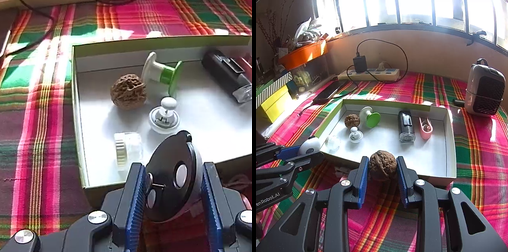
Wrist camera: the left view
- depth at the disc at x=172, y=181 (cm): 11
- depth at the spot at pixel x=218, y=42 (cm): 25
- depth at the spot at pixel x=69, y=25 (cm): 32
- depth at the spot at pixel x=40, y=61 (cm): 27
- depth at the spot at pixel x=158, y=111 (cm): 19
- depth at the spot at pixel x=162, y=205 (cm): 11
